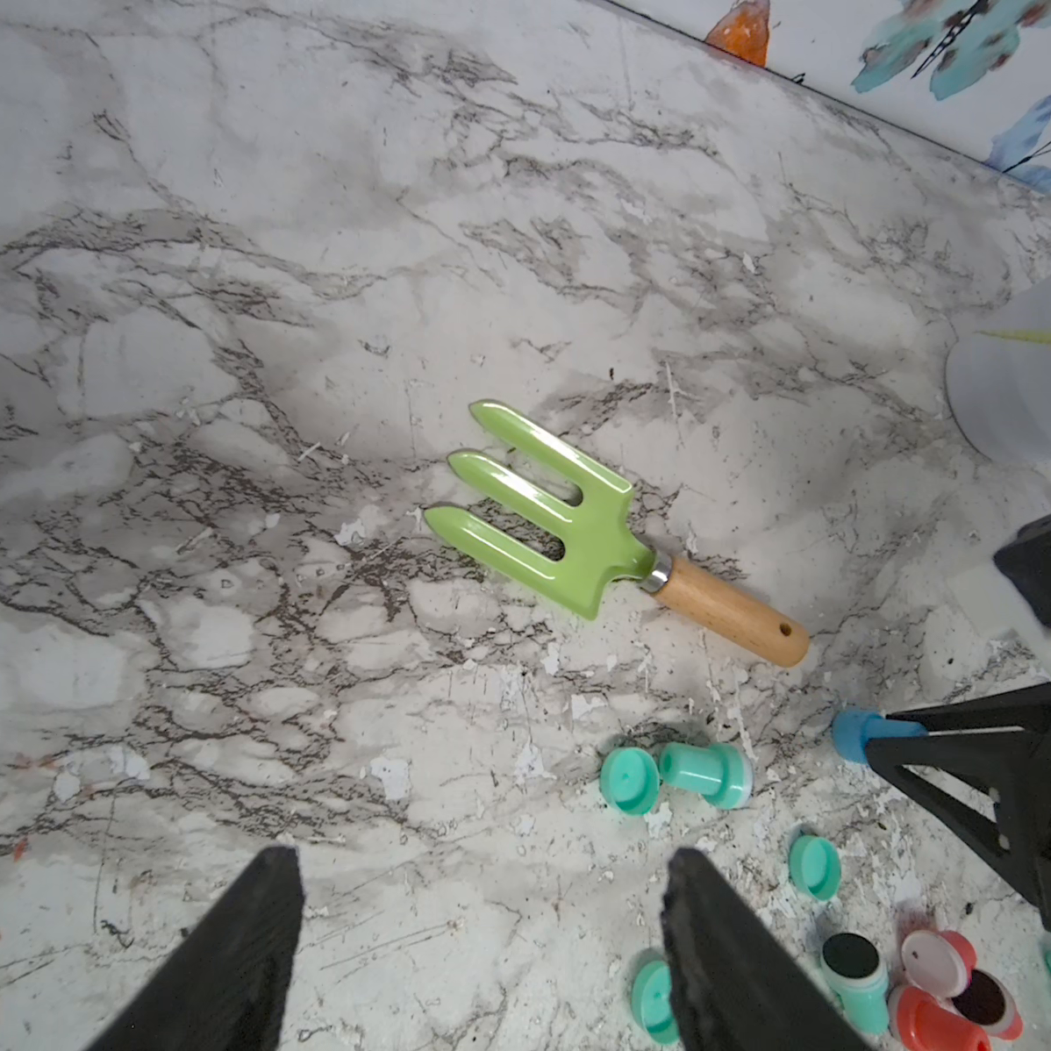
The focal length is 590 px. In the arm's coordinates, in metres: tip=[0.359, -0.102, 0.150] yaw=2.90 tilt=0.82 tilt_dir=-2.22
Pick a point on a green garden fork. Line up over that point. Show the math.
Green garden fork: at (604, 554)
Spot straight below the gripper: (329, 779)
Gap right in the image ≈ 0.119 m
Gap up in the image ≈ 0.089 m
Image right, in the arm's axes = (cos(yaw), sin(yaw)) = (cos(2.90), sin(2.90)) = (-0.971, 0.239)
Image up, in the arm's axes = (-sin(yaw), cos(yaw)) = (-0.239, -0.971)
Move = gap right · image right + gap up · image up = 0.119 · (-0.971, 0.239) + 0.089 · (-0.239, -0.971) = (-0.137, -0.058) m
Target = tip + move = (0.359, -0.102) + (-0.137, -0.058) = (0.222, -0.160) m
Distance to move = √((-0.137)² + (-0.058)²) = 0.149 m
Lined up before moving (within 0.02 m)? 0.149 ≥ 0.02, so no
